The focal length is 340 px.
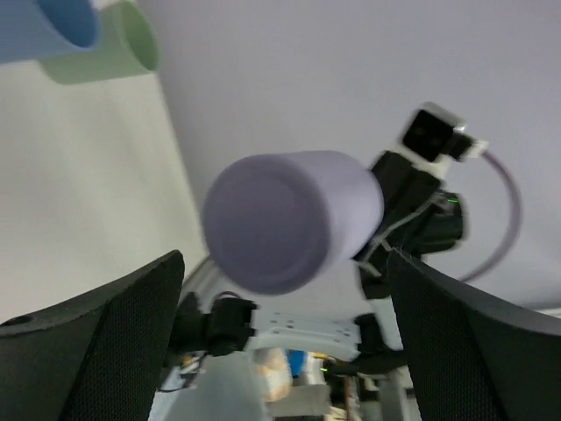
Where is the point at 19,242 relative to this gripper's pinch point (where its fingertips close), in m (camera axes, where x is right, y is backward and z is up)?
(-0.281, -0.212, -0.014)

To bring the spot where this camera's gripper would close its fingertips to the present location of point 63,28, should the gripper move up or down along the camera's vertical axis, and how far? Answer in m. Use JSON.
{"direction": "up", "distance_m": 0.207}

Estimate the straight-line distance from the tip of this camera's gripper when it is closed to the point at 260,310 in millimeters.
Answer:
469

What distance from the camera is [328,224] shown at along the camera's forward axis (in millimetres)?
136

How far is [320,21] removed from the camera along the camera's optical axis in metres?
0.70

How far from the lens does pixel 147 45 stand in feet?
1.53

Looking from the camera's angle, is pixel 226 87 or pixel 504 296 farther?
pixel 504 296

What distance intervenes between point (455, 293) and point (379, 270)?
194 millimetres

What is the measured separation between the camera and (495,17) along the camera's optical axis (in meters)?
0.66

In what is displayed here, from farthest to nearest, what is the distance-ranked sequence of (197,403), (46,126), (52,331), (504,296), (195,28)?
(504,296) → (195,28) → (197,403) → (46,126) → (52,331)

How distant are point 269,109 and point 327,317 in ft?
1.86

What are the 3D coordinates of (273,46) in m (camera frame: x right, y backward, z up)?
(-0.027, -0.732, 0.353)

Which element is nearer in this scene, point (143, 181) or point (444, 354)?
point (444, 354)

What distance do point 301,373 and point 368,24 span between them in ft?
3.42

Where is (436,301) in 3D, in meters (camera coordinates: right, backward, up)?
(0.043, -0.098, -0.026)

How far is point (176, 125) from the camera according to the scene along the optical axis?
812mm

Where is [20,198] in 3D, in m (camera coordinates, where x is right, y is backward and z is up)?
(-0.289, -0.370, 0.015)

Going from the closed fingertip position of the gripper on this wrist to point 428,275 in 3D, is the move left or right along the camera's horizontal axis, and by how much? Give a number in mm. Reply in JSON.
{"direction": "right", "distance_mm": 46}

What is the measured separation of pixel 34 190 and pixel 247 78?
502mm

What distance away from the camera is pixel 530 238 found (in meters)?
0.78

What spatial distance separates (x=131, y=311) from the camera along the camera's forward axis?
98mm

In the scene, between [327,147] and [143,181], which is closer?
[143,181]

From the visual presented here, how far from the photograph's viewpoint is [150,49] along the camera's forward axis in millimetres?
467

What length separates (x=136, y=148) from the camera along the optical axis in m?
0.59

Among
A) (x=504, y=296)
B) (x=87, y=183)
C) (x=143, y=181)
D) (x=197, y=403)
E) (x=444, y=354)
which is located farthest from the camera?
(x=504, y=296)

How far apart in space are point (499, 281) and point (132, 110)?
35.06 inches

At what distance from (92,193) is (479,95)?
742 mm
